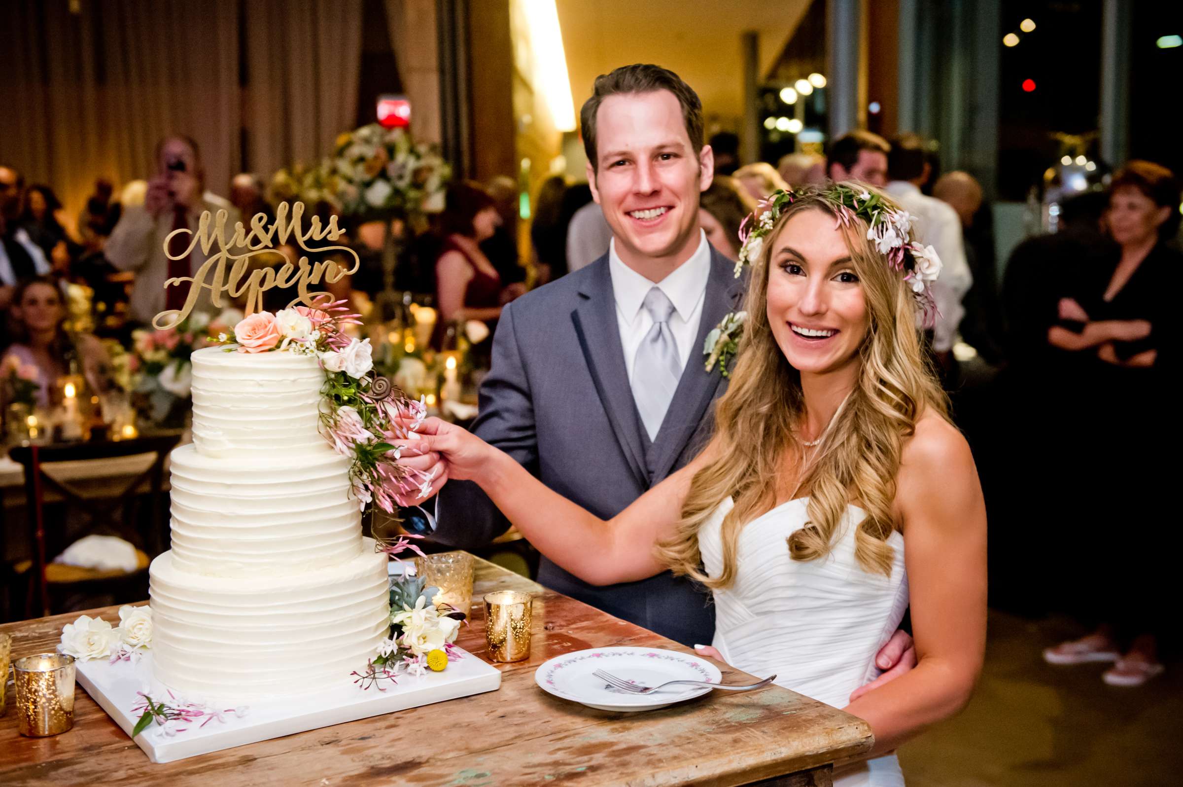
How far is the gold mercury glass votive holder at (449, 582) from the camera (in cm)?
210.2
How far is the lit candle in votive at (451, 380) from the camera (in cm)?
530.5
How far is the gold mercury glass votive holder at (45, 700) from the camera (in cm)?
157.2
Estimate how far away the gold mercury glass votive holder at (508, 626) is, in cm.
184.0
